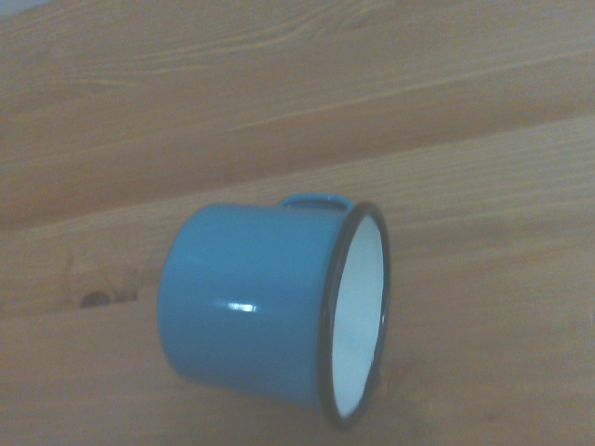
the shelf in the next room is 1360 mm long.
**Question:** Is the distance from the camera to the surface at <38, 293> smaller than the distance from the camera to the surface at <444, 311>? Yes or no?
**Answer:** No

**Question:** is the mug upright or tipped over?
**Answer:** tipped over on its side

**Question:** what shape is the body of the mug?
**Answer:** roughly a cylinder

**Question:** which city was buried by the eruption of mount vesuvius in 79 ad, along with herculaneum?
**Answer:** pompeii was buried by that eruption.

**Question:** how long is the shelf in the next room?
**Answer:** the shelf in the next room is 1360 mm long.

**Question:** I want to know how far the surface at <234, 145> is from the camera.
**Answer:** 13.0 inches

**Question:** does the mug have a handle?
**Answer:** yes, it does

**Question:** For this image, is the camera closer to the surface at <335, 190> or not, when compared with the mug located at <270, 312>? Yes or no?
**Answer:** No

